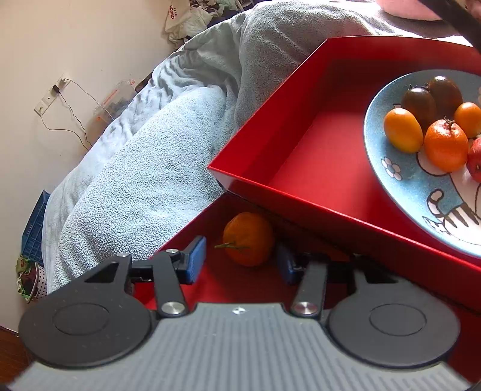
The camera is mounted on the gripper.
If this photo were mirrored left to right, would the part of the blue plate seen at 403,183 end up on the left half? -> Yes.
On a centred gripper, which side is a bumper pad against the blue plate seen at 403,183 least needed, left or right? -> Left.
